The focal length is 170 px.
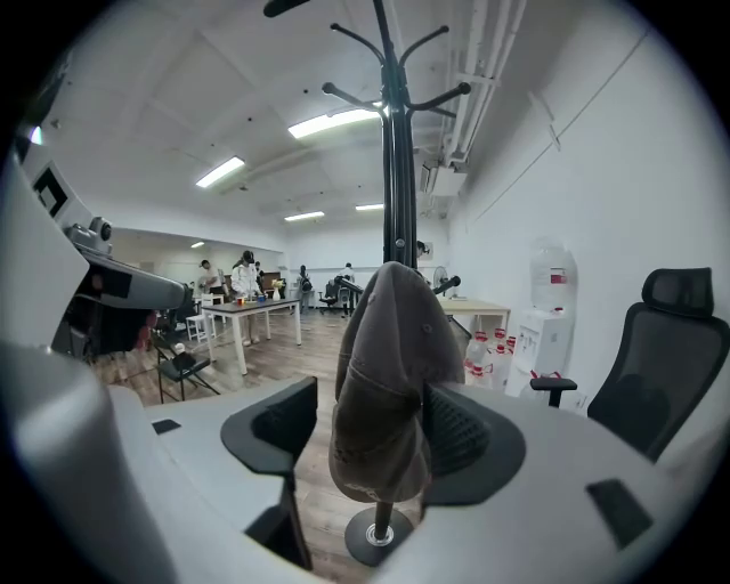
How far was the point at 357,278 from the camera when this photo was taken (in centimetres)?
580.6

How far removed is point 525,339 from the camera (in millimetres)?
1044

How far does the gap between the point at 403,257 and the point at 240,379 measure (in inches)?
104.09

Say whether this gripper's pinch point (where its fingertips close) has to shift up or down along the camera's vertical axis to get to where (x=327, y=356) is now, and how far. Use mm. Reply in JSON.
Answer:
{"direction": "down", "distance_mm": 944}

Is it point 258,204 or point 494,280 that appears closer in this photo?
point 494,280

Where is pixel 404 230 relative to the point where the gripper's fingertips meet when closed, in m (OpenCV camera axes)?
(0.058, -0.148, 0.136)

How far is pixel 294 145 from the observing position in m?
2.504

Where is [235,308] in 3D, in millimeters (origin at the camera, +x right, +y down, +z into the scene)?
(-1824, 180, 2015)

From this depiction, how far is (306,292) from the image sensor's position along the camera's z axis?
5651 mm

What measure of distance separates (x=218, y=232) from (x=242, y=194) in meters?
1.269

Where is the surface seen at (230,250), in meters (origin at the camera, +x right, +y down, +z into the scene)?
(-4.282, -1.394, 4.434)

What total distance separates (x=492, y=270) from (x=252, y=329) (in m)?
4.355

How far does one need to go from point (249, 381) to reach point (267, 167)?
4174 mm

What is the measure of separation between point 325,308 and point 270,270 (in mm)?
2533

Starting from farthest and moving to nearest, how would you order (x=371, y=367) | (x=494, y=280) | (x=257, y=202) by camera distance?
(x=257, y=202)
(x=494, y=280)
(x=371, y=367)

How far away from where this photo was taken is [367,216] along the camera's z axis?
5506 mm

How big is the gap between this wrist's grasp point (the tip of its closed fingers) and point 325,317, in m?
5.336

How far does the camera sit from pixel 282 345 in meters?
3.075

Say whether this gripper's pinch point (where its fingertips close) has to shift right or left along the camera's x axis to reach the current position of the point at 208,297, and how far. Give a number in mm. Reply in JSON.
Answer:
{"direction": "left", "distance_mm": 3451}

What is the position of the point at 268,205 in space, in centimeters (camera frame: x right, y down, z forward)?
(-326.7, -290.6, 478.8)

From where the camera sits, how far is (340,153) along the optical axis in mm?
2834

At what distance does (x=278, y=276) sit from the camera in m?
6.218

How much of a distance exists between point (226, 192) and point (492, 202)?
5.988 m

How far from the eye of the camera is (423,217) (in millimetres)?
5225

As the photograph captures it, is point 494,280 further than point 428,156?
No

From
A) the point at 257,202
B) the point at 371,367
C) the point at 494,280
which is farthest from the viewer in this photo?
the point at 257,202

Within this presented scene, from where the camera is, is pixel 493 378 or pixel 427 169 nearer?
pixel 493 378
